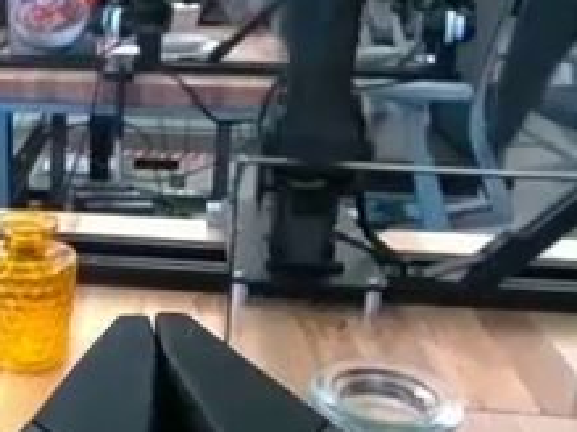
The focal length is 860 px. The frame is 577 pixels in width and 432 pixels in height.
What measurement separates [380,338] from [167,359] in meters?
0.605

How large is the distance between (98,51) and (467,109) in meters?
0.921

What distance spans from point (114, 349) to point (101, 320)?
1.913 ft

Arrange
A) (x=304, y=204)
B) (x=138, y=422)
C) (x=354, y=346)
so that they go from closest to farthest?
(x=138, y=422) < (x=354, y=346) < (x=304, y=204)

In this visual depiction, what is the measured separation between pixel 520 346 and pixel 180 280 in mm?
265

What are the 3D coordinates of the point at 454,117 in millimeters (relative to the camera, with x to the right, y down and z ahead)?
(394, -246, 2272)

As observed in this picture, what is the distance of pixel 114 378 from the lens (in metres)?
0.082

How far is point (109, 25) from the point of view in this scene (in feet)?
5.730

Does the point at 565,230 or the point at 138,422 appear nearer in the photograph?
the point at 138,422

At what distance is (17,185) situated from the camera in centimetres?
188.6

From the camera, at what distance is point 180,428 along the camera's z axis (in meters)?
0.085

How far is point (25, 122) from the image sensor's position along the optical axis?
7.589ft

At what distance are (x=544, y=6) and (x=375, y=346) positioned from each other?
0.492 meters

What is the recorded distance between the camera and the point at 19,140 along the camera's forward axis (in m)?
2.113

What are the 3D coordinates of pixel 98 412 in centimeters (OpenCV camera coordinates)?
(-1.7, 1.7, 7.4)

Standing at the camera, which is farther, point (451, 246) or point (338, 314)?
point (451, 246)

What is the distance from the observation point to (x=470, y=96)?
205.4cm

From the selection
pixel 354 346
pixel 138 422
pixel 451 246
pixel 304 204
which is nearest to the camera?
pixel 138 422

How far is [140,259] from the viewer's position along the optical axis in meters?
0.748

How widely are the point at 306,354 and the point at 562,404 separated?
167mm

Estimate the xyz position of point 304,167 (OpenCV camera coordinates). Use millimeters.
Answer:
(9, -39, 695)

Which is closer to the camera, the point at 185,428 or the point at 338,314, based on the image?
the point at 185,428

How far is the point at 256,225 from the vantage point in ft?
2.548
